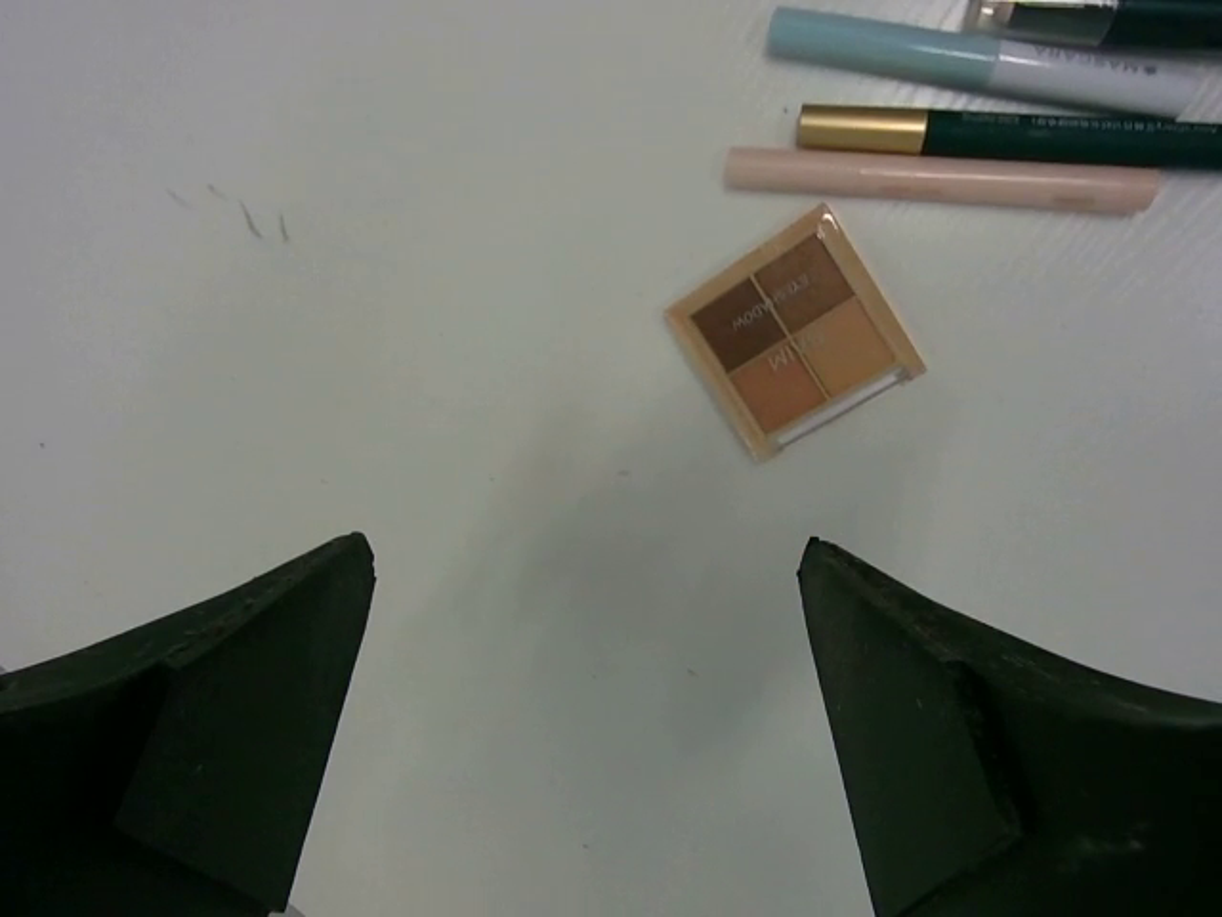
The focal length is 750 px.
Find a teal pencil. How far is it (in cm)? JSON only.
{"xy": [898, 42], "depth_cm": 23.0}
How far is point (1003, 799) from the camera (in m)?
0.07
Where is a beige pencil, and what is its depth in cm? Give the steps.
Location: (934, 180)
Edge pixels: (725, 167), (1155, 194)
Size in pixels = sqrt((1155 - 725)^2 + (194 - 167)^2) = 431 px
Physical size ≈ 13.1 cm
Depth = focal length * physical size / size in pixels = 750 * 13.1 / 431 = 22.8 cm
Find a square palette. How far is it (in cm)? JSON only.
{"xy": [795, 331], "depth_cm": 26.6}
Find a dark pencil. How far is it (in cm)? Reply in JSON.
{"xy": [1072, 134], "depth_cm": 22.2}
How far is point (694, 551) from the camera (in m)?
0.31
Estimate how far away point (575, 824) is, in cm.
36.7
